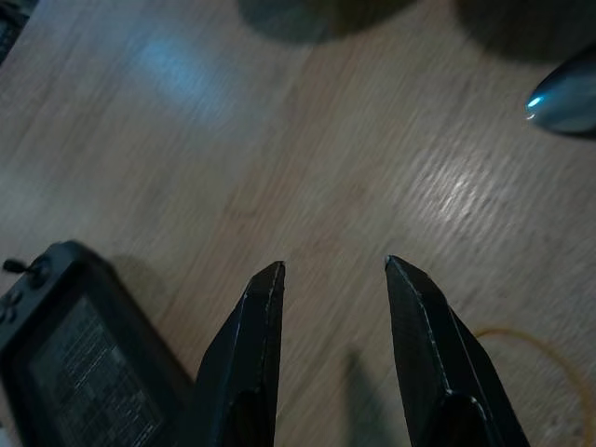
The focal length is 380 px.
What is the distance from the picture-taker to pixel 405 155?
16.7 centimetres

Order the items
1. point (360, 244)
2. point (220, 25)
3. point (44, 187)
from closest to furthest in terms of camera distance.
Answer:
point (360, 244), point (220, 25), point (44, 187)

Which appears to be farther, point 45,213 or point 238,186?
point 45,213

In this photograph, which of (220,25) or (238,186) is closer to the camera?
(238,186)

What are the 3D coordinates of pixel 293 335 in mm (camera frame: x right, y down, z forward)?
(-3, 50, 168)

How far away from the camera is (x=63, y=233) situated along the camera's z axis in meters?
0.28

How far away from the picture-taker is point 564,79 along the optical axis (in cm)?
14.3

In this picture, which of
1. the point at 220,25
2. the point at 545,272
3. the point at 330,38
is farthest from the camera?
the point at 220,25

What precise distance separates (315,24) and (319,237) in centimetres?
12.6

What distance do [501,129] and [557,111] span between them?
0.76 inches

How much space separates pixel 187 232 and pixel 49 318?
0.297ft

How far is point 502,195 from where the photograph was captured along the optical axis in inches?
5.68

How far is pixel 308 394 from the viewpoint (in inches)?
6.18

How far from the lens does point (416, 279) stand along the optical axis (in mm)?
92

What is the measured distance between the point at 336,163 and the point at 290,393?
0.347ft

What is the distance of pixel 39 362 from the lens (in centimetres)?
20.4

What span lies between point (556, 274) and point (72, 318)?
0.23 meters

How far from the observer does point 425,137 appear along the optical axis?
0.17 meters

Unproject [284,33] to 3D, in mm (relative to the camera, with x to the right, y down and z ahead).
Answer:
(-10, -112, 225)

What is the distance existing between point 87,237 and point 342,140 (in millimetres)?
193

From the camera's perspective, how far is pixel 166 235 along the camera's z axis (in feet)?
0.74

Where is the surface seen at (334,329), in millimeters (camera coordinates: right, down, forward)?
(14, 45, 160)

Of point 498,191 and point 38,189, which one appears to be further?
point 38,189
